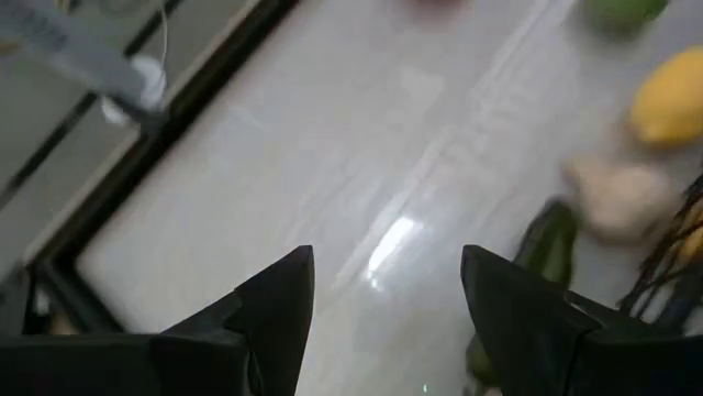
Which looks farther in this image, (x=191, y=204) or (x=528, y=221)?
(x=191, y=204)

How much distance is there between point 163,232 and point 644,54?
1.299ft

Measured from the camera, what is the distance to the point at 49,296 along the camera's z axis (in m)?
0.270

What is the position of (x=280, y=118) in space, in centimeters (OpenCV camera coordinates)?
(-6.3, -7.1, 30.0)

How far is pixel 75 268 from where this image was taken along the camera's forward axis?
29.1 cm

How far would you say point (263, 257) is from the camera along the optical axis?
0.269 metres

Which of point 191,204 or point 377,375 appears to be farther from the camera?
point 191,204

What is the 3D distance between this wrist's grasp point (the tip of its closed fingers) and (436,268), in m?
0.146

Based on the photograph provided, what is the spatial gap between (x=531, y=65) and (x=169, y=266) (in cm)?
32.4

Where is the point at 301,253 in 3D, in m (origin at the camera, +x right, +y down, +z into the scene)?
(-0.015, 0.015, 0.100)

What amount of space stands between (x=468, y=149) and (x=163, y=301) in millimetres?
260

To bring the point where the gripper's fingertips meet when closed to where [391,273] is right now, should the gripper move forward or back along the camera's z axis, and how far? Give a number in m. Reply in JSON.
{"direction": "forward", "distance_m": 0.140}

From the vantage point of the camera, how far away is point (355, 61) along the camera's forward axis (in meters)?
0.304

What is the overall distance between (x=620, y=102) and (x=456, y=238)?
6.11 inches

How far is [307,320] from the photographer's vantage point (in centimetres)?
9.5

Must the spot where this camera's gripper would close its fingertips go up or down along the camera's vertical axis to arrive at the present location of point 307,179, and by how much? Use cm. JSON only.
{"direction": "up", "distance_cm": 3.6}

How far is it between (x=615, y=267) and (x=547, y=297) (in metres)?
0.203

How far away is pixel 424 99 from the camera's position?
28.3 cm

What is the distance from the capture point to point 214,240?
27.9cm

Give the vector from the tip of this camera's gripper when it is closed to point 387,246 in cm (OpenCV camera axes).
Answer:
(1.3, 1.3, 14.6)

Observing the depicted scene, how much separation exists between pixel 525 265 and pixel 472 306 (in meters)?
0.136

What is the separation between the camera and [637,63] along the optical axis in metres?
0.261

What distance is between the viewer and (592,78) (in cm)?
26.4

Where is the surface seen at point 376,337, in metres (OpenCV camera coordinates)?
(0.014, 0.091, 0.240)

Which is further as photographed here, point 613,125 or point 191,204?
point 191,204
